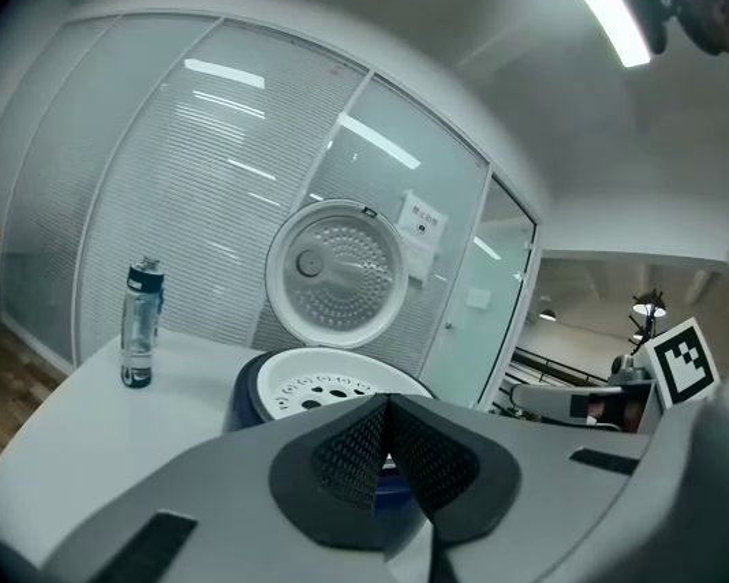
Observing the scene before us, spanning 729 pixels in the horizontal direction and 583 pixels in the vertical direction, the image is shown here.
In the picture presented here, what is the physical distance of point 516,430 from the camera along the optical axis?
55mm

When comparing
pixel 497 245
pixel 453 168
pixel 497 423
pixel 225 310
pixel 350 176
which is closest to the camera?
pixel 497 423

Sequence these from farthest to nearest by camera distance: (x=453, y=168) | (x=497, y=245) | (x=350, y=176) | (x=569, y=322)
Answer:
1. (x=569, y=322)
2. (x=497, y=245)
3. (x=453, y=168)
4. (x=350, y=176)

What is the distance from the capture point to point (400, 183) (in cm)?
112.8

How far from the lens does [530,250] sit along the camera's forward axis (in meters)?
1.704

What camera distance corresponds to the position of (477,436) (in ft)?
0.193

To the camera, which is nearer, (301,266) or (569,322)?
(301,266)

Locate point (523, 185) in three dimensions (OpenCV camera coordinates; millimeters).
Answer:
(1476, -1021, 1490)

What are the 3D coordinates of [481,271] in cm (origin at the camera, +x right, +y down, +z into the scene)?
(97.1, -17.3, 155.8)

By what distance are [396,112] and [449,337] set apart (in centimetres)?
186.5

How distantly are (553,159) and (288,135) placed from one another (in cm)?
265.5

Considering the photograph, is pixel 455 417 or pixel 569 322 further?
pixel 569 322

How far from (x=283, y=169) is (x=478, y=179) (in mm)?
1351

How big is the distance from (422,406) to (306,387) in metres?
0.228

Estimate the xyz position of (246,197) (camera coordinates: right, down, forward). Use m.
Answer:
(-0.567, -0.443, 0.878)

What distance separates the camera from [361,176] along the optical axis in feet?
3.434

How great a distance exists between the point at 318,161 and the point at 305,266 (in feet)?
2.949

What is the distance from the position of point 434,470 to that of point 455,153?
1688 mm

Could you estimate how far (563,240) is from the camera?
4.982ft

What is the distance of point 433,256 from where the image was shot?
1258 millimetres

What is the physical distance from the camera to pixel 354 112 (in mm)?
971

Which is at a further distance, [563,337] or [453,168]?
[563,337]

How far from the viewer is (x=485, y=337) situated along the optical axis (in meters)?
1.774
